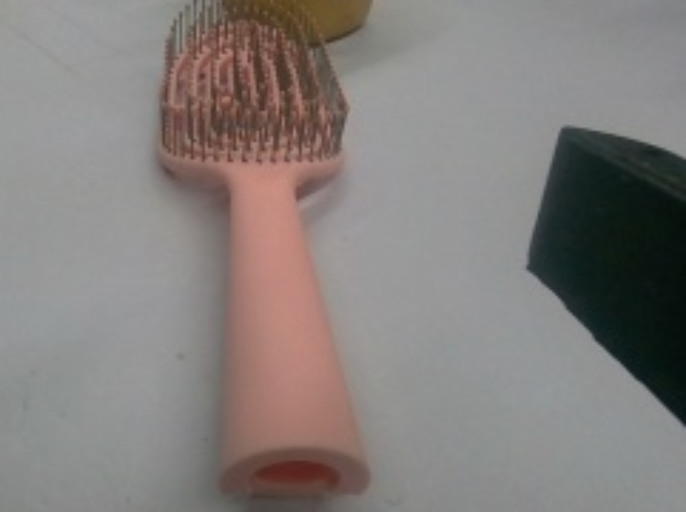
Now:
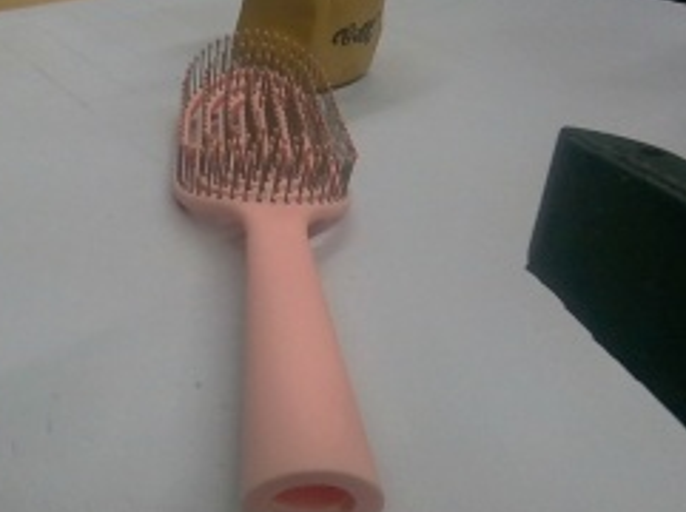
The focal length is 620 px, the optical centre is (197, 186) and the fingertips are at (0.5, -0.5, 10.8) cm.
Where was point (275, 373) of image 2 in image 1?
[257, 344]
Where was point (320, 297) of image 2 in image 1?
[307, 261]
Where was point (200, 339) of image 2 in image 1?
[185, 309]
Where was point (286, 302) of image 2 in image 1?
[269, 269]
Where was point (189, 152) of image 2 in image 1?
[174, 113]
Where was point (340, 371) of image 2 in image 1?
[326, 339]
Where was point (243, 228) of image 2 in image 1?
[228, 191]
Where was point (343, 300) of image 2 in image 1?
[333, 264]
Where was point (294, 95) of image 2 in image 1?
[284, 49]
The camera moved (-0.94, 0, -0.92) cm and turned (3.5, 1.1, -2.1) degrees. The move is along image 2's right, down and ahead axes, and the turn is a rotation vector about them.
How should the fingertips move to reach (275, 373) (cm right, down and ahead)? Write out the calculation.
Same point in image 1: (257, 344)
Lens distortion: small
Corrected for the turn = (257, 344) rotated by (-3.5, -1.1, 2.1) degrees = (239, 387)
Disparity in x = 239 - 275 = -36 px
Pixels from centre = 239 - 197 = 42 px
Depth = (focal length * move right - pixels from centre * move ahead) / disparity = (620 * (-0.94) - 42 * (-0.92)) / (-36) = (-582.8 - (-38.64)) / (-36) = -544.16 / (-36) = 15.1 cm
Right of the camera = (x - centre x) * depth / focal length = (275 - 197) * 15.1 / 620 = 1.9 cm
Down from the camera = (y - centre y) * depth / focal length = (373 - 186) * 15.1 / 620 = 4.6 cm
From the fingertips = (right, down, depth) - fingertips = (1.9, 4.6, 15.1) - (0.5, -0.5, 10.8) = (1.4, 5.1, 4.3) cm
Between the fingers? no
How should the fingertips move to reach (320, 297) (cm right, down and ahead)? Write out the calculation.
Same point in image 1: (307, 261)
Lens distortion: small
Corrected for the turn = (307, 261) rotated by (-3.5, -1.1, 2.1) degrees = (292, 303)
Disparity in x = 292 - 320 = -28 px
Pixels from centre = 292 - 197 = 95 px
Depth = (focal length * move right - pixels from centre * move ahead) / disparity = (620 * (-0.94) - 95 * (-0.92)) / (-28) = (-582.8 - (-87.4)) / (-28) = -495.4 / (-28) = 17.7 cm
Right of the camera = (x - centre x) * depth / focal length = (320 - 197) * 17.7 / 620 = 3.5 cm
Down from the camera = (y - centre y) * depth / focal length = (297 - 186) * 17.7 / 620 = 3.2 cm
From the fingertips = (right, down, depth) - fingertips = (3.5, 3.2, 17.7) - (0.5, -0.5, 10.8) = (3.0, 3.7, 6.9) cm
Between the fingers? no
